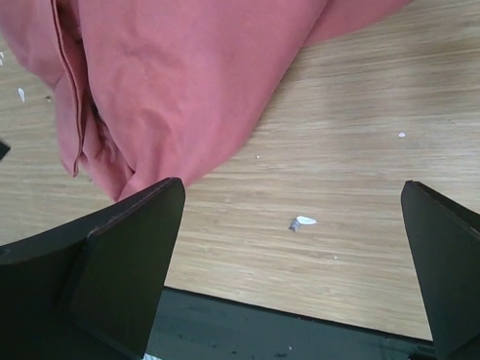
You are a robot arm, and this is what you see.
Distance the end effector must still advance to draw level with the cloth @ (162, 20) (cm)? Round it. Digits only.
14
Am I to the right of the cloth, meaning I should slide left? Answer yes or no.
yes
